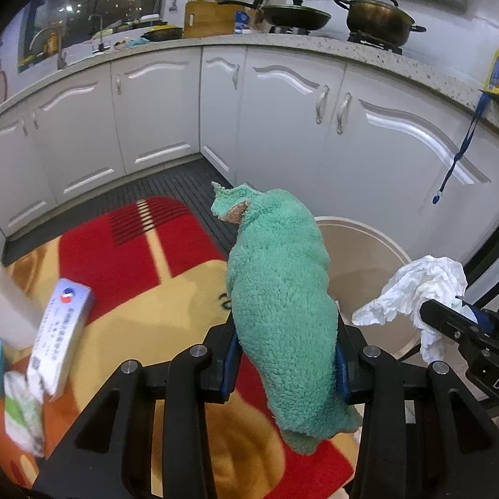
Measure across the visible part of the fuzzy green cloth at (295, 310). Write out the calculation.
Actual size ~ 3.9 cm
Opposite edges: (235, 323), (334, 303)
Size in the image = sqrt((334 - 235)**2 + (323 - 303)**2) = 101 px
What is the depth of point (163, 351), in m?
0.161
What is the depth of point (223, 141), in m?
0.991
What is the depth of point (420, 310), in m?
0.147
